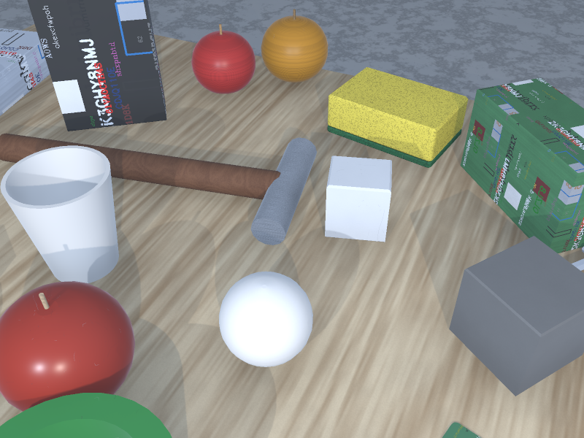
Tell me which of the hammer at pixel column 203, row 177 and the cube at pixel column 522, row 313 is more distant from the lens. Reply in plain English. I think the hammer.
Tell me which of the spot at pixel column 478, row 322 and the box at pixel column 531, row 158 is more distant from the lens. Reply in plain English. I think the box at pixel column 531, row 158.
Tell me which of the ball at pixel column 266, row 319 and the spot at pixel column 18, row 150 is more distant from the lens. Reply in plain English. I think the spot at pixel column 18, row 150.
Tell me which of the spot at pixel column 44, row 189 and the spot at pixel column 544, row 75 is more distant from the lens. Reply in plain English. I think the spot at pixel column 544, row 75.
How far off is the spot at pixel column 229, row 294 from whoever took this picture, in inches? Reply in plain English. Around 13.5 inches.
